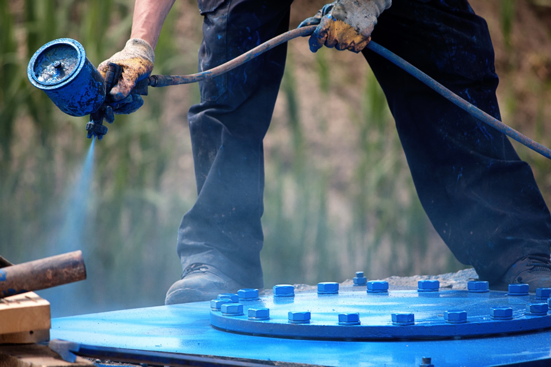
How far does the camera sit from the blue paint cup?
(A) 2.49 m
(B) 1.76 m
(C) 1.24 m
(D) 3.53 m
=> B
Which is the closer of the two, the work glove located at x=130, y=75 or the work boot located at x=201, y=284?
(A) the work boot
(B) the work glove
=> B
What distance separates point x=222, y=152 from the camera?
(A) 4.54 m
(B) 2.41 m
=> B
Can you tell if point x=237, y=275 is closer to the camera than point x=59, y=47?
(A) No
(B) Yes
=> A
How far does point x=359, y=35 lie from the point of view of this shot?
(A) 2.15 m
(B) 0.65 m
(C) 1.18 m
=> A
